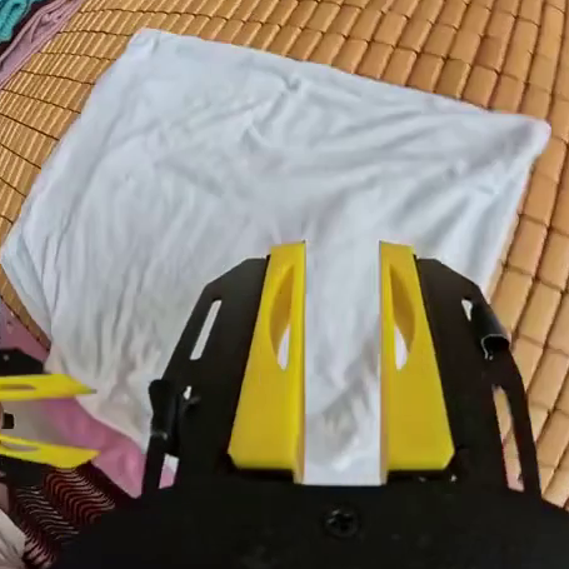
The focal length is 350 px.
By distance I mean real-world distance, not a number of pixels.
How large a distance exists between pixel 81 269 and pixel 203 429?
289 mm

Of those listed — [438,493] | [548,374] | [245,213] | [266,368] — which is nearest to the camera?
[438,493]

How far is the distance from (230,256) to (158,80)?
0.209m

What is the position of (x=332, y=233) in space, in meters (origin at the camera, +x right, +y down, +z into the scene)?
(0.031, -0.034, 0.232)

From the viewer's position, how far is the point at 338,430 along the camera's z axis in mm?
210

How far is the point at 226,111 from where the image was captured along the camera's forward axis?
275 mm

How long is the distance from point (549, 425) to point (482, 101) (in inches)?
9.24

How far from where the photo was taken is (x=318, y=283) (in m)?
0.231

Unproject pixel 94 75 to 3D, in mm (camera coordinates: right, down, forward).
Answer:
(-238, -238, 347)

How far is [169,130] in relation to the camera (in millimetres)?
290

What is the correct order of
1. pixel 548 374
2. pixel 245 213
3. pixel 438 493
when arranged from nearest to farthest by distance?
1. pixel 438 493
2. pixel 548 374
3. pixel 245 213

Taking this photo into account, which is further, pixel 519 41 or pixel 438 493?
pixel 519 41

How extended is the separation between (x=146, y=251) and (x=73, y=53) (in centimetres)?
34.9

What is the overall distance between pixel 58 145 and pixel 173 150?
0.542ft

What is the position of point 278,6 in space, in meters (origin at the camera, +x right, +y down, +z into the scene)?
(-0.016, -0.270, 0.281)

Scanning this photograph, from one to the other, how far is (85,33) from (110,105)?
0.193 metres

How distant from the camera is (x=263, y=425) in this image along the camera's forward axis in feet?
0.223

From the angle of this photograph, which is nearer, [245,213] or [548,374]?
[548,374]

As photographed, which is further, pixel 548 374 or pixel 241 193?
pixel 241 193

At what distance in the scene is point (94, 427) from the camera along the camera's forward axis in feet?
0.922

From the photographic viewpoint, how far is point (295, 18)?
27.2 centimetres

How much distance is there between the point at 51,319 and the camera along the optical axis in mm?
306

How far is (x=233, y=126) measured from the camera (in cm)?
27.0
